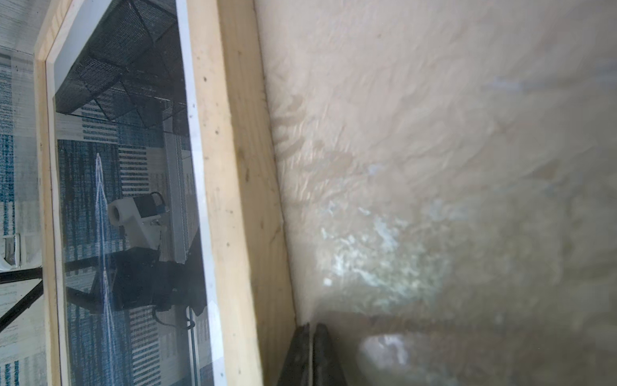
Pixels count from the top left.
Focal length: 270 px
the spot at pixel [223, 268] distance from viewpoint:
10.4 centimetres
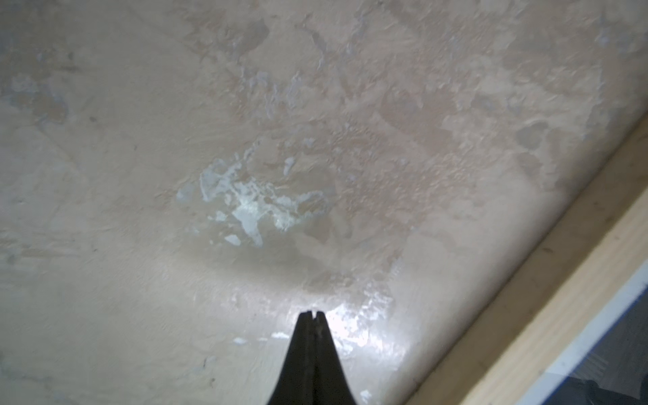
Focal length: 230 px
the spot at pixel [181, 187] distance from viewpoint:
11.8 centimetres
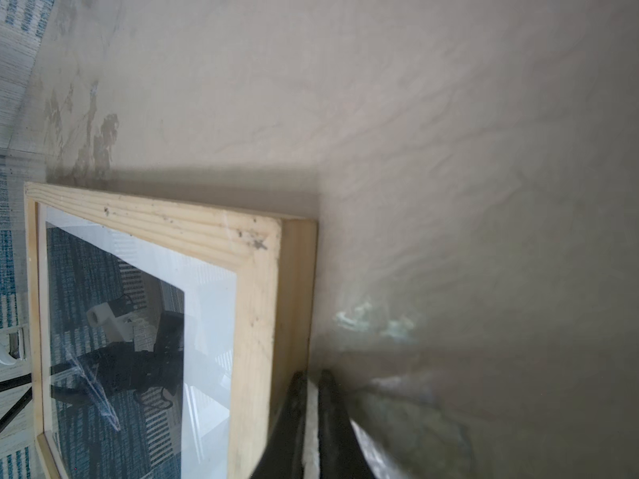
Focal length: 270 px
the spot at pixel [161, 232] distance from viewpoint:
12.1 centimetres
